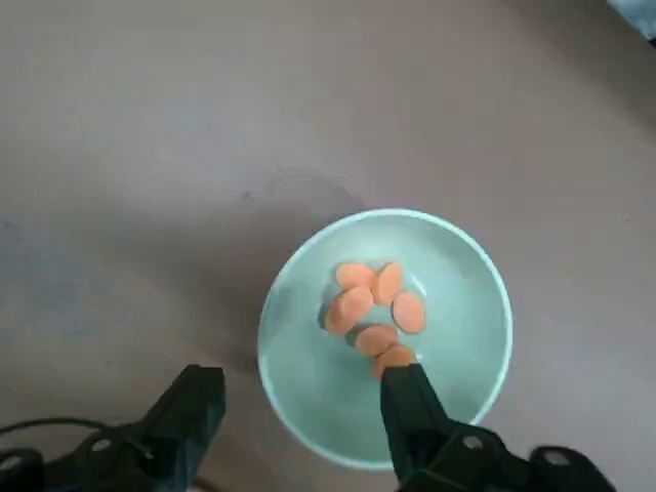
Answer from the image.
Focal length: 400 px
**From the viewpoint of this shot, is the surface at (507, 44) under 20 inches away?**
yes

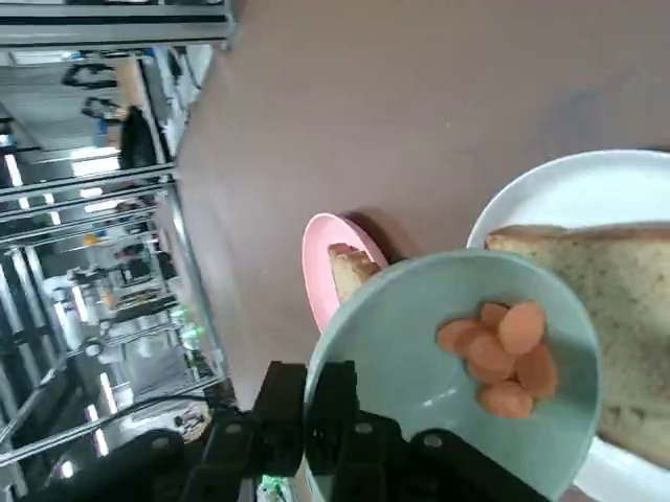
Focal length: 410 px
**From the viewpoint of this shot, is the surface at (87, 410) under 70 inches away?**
no

